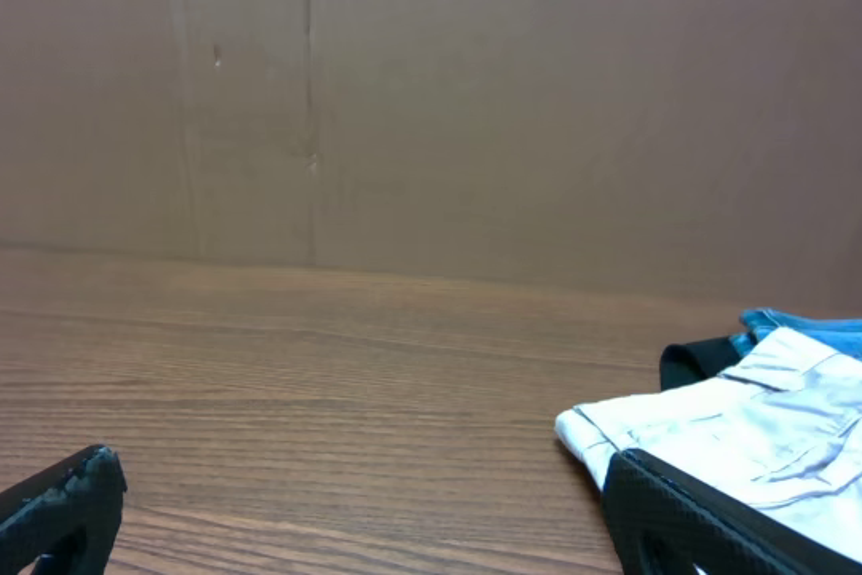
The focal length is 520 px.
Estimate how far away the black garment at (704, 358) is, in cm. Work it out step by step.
Physical size: about 6.8 cm
Opposite edges: (660, 369), (734, 351)
Apparent size = sqrt((734 - 660)^2 + (369 - 351)^2) = 76 px
Depth = focal length * physical size / apparent size = 520 * 6.8 / 76 = 46.5 cm
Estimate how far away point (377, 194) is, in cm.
59.8
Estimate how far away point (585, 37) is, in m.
0.506
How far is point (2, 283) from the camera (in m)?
0.579
